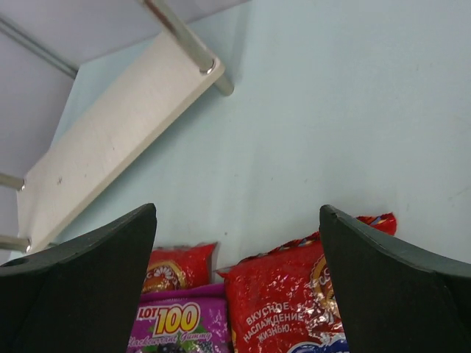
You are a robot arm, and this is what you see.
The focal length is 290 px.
Question: Project the fingertip-to-pale board at <163, 82> vector onto the approach axis: how long is it? (Unit: metres)
Answer: 0.354 m

Question: Left or right: where is the purple bag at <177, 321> relative to the jaws?
Answer: left

Question: The pale board at <163, 82>, left or right of the fingertips, and how much? (Unit: metres)
Answer: left by 0.128 m

